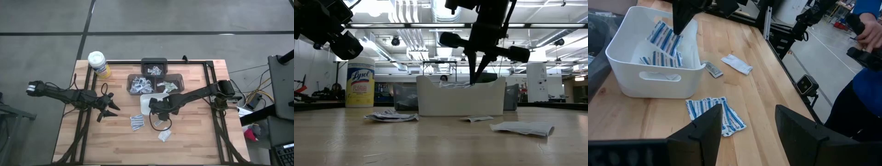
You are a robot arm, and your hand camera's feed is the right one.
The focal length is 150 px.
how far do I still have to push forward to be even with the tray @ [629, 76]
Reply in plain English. Counting only the direction the gripper points, the tray @ [629, 76] is ahead of the jaw tips by 4.3 in.
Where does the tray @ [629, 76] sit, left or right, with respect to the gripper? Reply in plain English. In this image, the tray @ [629, 76] sits on the gripper's left.
